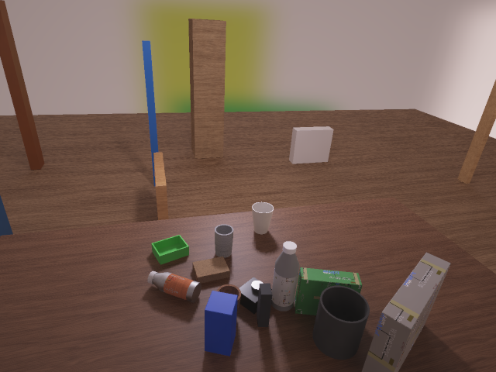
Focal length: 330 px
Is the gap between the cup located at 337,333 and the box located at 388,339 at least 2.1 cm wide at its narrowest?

Yes

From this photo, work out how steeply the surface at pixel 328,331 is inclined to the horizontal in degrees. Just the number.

90

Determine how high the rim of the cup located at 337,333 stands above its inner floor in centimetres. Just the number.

10.5

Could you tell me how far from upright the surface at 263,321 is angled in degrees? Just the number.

0

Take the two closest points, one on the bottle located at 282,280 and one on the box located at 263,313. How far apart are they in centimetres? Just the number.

2.8

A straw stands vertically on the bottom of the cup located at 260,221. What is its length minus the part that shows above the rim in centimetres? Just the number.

8.0

